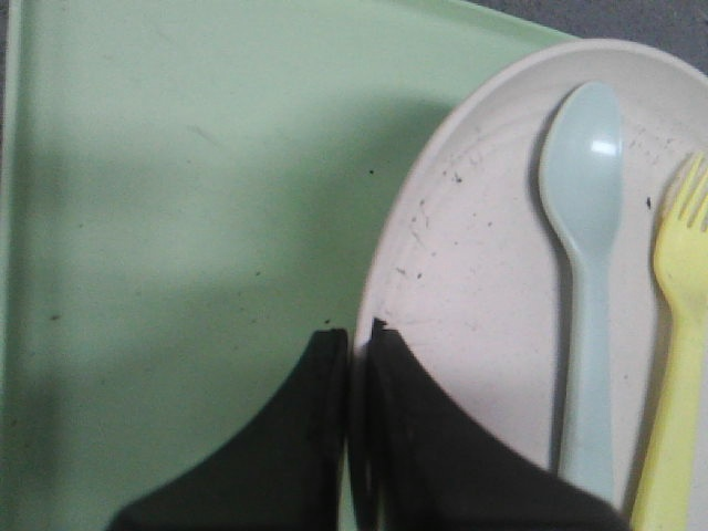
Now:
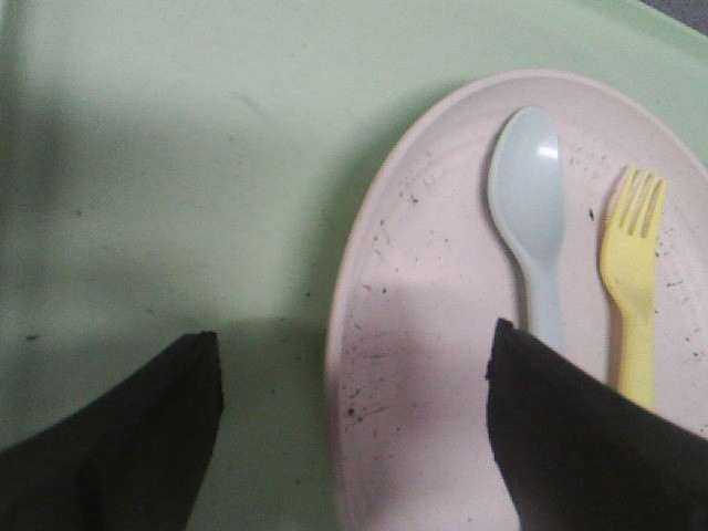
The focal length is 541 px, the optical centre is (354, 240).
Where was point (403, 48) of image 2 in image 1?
[310, 75]
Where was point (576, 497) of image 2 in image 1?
on the gripper
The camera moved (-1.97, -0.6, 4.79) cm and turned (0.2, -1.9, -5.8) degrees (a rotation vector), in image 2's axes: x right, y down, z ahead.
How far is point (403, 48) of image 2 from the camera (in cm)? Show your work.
Same point in image 1: (310, 75)
Lens distortion: small
Corrected for the turn = (310, 75) rotated by (-0.2, 1.9, 5.8) degrees = (345, 75)
Shift in x = 345 - 403 = -58 px
Pixels from centre = 345 - 354 = -9 px
Depth = (focal length · move right - pixels from centre · move ahead) / shift = (541 · (-1.97) - (-9) · 4.79) / (-58) = (-1065.77 - (-43.11)) / (-58) = -1022.66 / (-58) = 17.6 cm
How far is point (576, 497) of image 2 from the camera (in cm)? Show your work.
Same point in image 1: it moves with the camera, so can't triangulate
Estimated depth ≈ 8.2 cm
